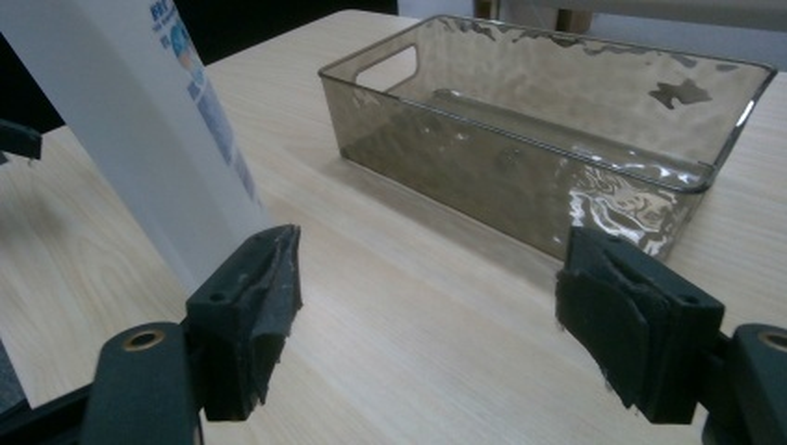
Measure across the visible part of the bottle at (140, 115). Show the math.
Physical size: about 6.4 cm
Endpoints: (88, 153), (202, 71)
Size in the image = sqrt((202 - 88)^2 + (153 - 71)^2) = 140 px
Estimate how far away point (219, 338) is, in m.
0.067
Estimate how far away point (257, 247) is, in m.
0.085
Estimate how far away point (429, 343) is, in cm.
22.0
